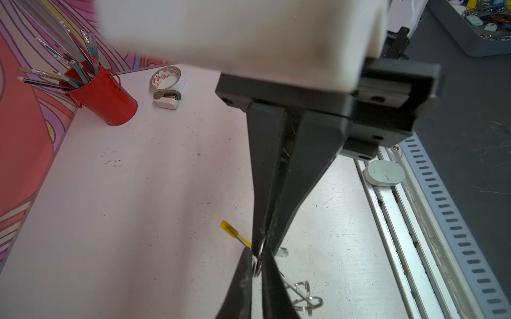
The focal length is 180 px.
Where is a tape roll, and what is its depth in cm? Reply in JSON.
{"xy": [167, 79], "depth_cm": 51.9}
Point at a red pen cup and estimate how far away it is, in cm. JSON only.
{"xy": [103, 96], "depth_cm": 40.8}
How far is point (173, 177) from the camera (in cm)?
38.5
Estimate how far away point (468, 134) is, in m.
0.344
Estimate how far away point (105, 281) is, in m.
0.313
